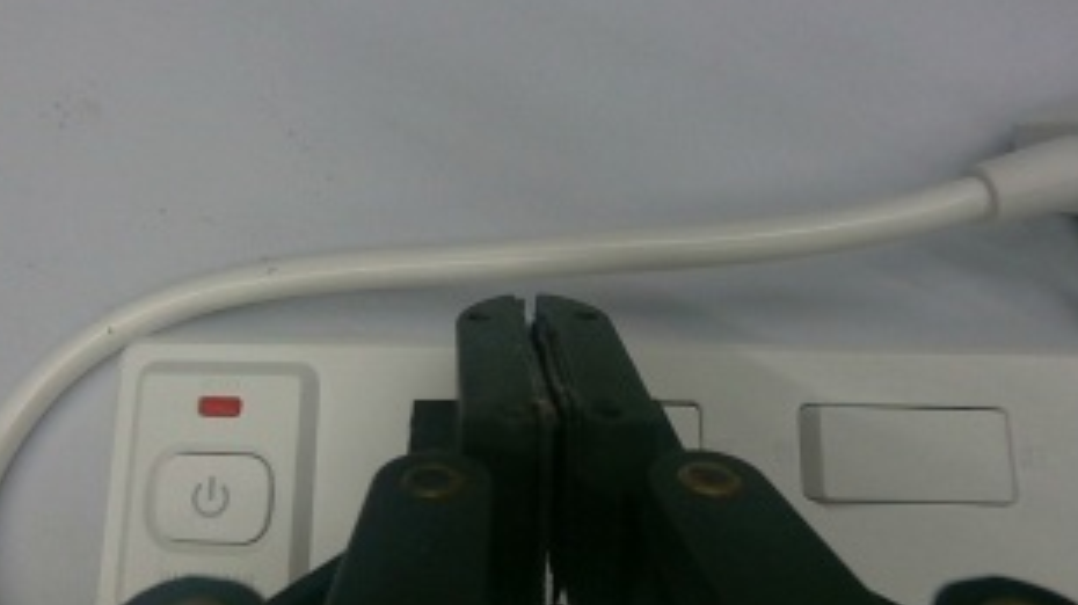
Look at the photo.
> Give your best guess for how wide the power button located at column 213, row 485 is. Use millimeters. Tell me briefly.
I'd estimate 18 mm.
